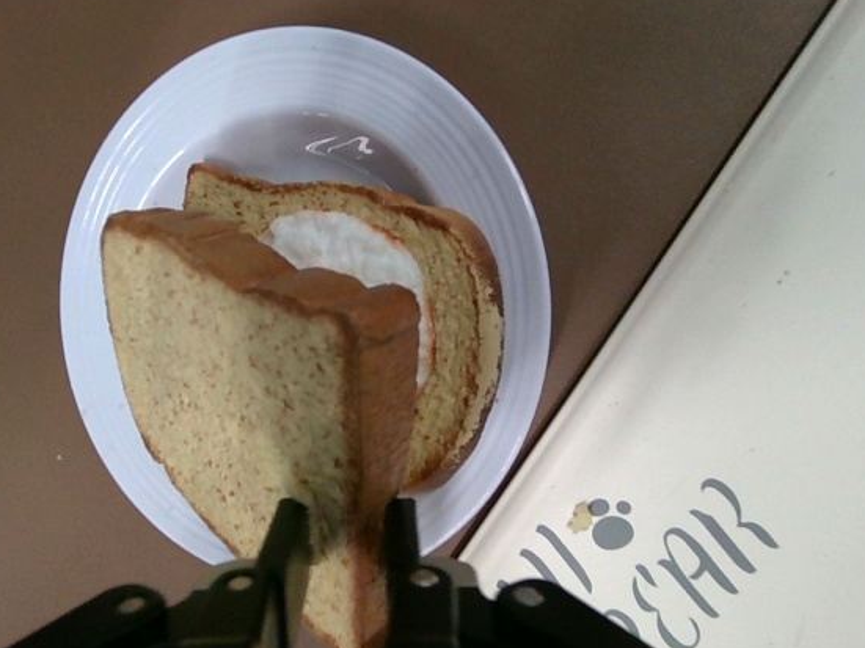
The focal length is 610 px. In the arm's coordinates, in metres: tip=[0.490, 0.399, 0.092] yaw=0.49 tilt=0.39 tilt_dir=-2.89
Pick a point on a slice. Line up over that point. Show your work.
Slice: pixel (267, 369)
Spot straight below the gripper: (348, 529)
Gap right in the image ≈ -0.010 m
Gap up in the image ≈ 0.046 m
Image right, in the arm's axes = (cos(yaw), sin(yaw)) = (cos(0.49), sin(0.49)) = (0.882, 0.471)
Image up, in the arm's axes = (-sin(yaw), cos(yaw)) = (-0.471, 0.882)
Move = gap right × image right + gap up × image up = -0.010 × (0.882, 0.471) + 0.046 × (-0.471, 0.882) = (-0.030, 0.036) m
Target = tip + move = (0.490, 0.399) + (-0.030, 0.036) = (0.460, 0.435) m
Length of the move = √((-0.030)² + 0.036²) = 0.047 m
Already lined up (within 0.02 m)? 0.047 ≥ 0.02, so no
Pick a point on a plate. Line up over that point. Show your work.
Plate: pixel (292, 102)
Spot straight below the gripper: (348, 529)
Gap right in the image ≈ -0.052 m
Gap up in the image ≈ 0.139 m
Image right, in the arm's axes = (cos(yaw), sin(yaw)) = (cos(0.49), sin(0.49)) = (0.882, 0.471)
Image up, in the arm's axes = (-sin(yaw), cos(yaw)) = (-0.471, 0.882)
Move = gap right × image right + gap up × image up = -0.052 × (0.882, 0.471) + 0.139 × (-0.471, 0.882) = (-0.111, 0.098) m
Target = tip + move = (0.490, 0.399) + (-0.111, 0.098) = (0.379, 0.497) m
Length of the move = √((-0.111)² + 0.098²) = 0.148 m
Already lined up (within 0.02 m)? 0.148 ≥ 0.02, so no
